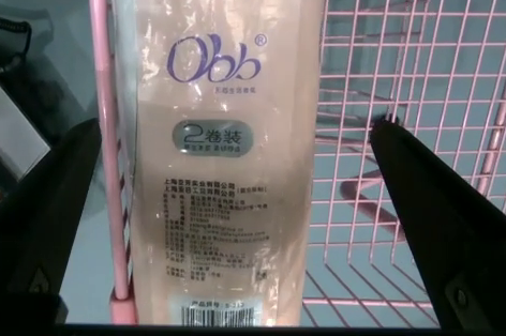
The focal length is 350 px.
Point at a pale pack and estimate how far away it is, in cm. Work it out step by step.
Position in the image: (220, 110)
Endpoints: (129, 138), (314, 138)
Span in the image = 314 - 129 = 185 px
Real span ≈ 7.0 cm
Distance from the camera = focal length × real span / span in the image = 350 × 7.0 / 185 = 13.2 cm
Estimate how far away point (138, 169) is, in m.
0.135
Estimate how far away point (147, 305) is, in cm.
15.8
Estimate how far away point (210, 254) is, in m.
0.137
